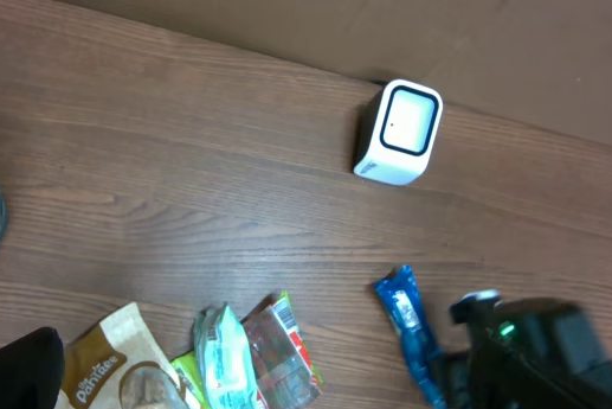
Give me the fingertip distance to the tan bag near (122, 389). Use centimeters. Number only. 37.4
